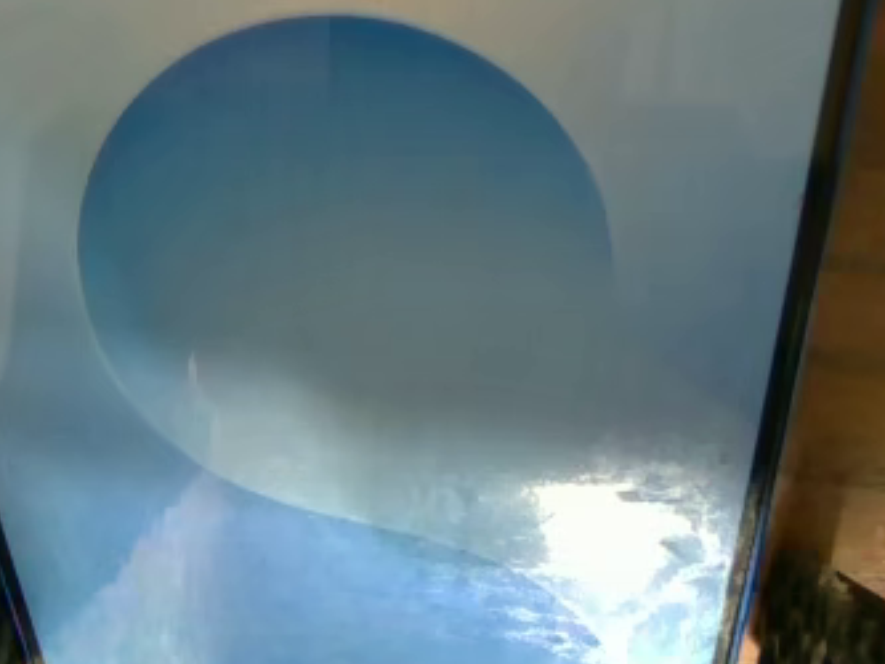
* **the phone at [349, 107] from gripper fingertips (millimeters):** 56
